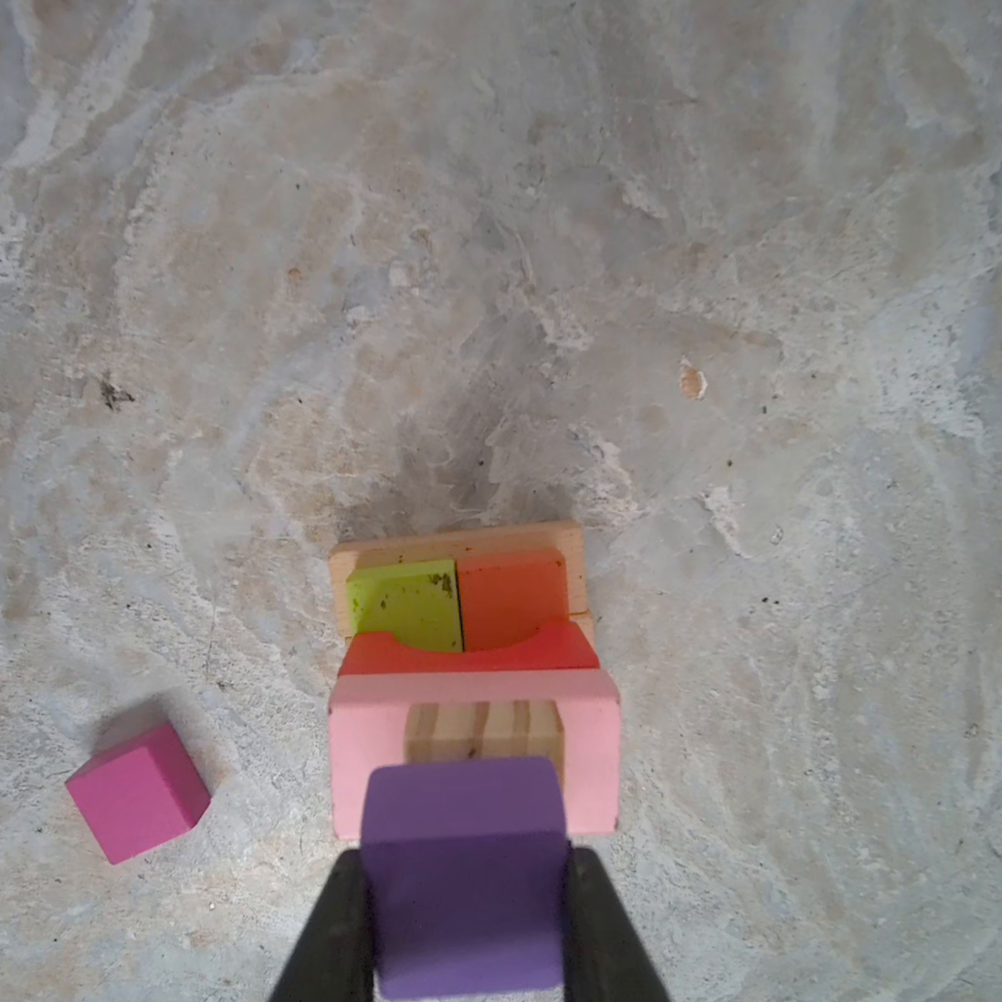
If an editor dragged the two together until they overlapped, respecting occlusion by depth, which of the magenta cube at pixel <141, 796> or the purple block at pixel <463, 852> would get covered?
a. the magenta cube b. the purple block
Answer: a
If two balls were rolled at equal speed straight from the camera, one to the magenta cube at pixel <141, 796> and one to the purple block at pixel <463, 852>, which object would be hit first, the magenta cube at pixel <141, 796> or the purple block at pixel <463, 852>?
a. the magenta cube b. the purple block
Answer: b
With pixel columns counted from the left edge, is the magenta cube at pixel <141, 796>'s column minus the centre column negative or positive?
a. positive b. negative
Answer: b
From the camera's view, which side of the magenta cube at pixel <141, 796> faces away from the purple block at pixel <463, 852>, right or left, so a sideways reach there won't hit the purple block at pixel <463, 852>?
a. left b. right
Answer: a
